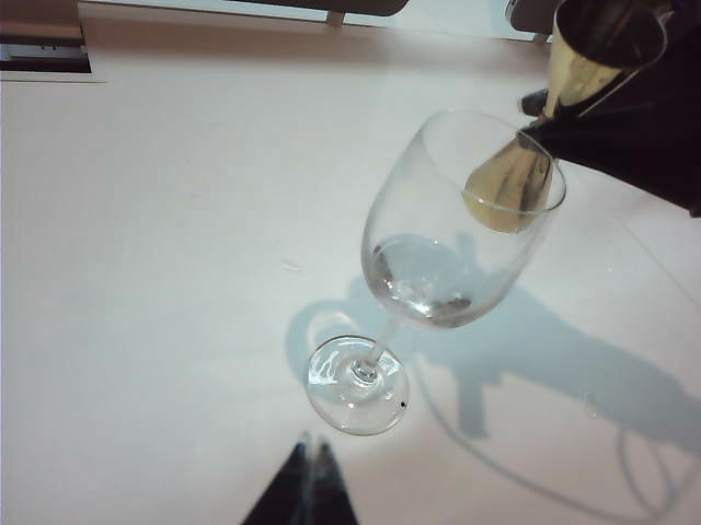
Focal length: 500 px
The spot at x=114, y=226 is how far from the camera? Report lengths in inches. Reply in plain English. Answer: From where the picture was taken, the spot at x=114, y=226 is about 14.6 inches away.
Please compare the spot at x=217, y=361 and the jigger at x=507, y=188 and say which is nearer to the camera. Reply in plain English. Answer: Of the spot at x=217, y=361 and the jigger at x=507, y=188, the lower depth value goes to the jigger at x=507, y=188.
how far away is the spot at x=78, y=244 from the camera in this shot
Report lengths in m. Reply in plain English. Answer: The camera sees the spot at x=78, y=244 at a depth of 0.354 metres.
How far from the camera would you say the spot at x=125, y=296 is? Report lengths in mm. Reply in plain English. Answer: The camera is separated from the spot at x=125, y=296 by 338 millimetres.
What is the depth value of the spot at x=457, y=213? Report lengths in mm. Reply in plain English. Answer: Seen from the camera, the spot at x=457, y=213 lies at a depth of 191 millimetres.
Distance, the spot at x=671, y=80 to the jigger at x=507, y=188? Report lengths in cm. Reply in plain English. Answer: As the crow flies, the spot at x=671, y=80 to the jigger at x=507, y=188 is 7.8 centimetres.
